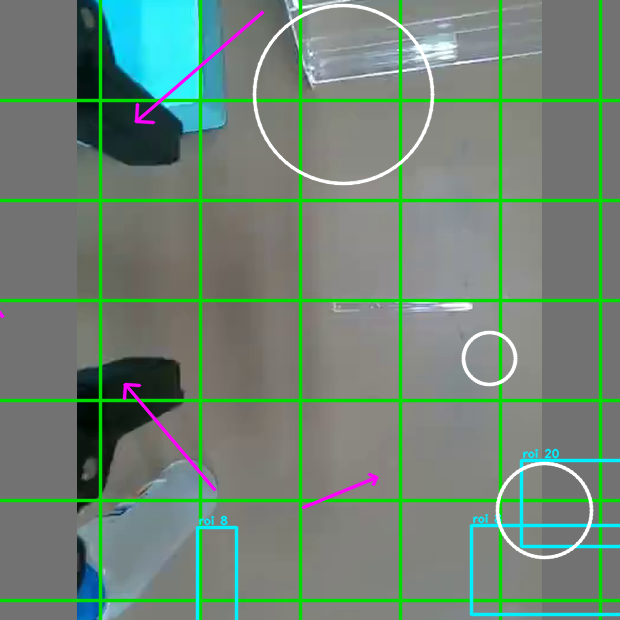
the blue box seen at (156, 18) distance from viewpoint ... 60.3 cm
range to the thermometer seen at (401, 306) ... 58.2 cm
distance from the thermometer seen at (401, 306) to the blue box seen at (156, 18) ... 51.0 cm
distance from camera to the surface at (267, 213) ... 61.3 cm
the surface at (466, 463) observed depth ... 57.2 cm
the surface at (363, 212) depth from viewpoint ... 58.8 cm
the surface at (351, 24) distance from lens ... 58.4 cm
